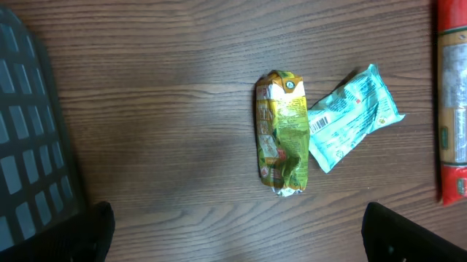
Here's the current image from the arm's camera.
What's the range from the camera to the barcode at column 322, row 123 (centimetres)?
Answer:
Approx. 29.4 centimetres
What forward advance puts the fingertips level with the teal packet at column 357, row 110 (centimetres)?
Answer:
Approx. 20.7 centimetres
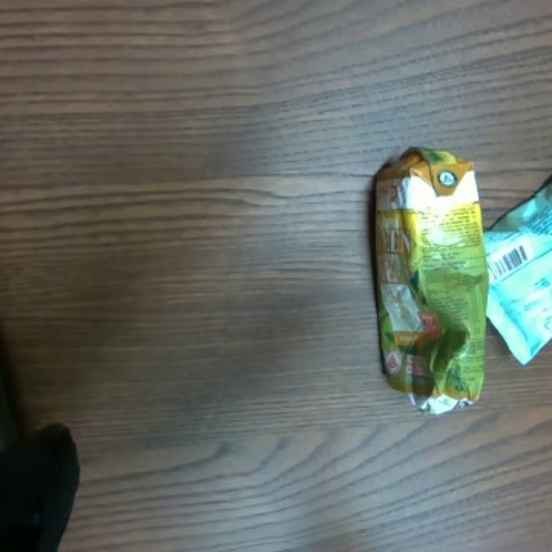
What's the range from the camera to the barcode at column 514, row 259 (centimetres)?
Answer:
Approx. 29.4 centimetres
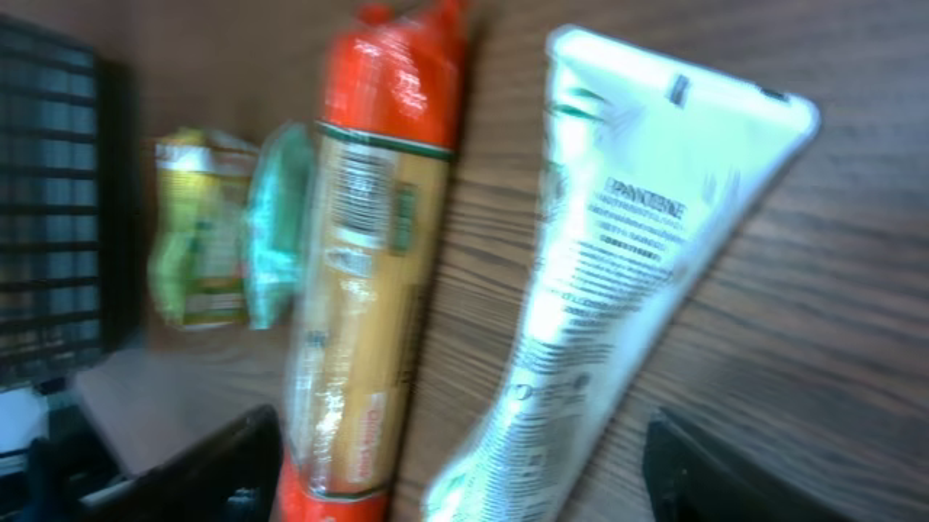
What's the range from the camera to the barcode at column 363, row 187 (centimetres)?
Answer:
Approx. 21.2 centimetres
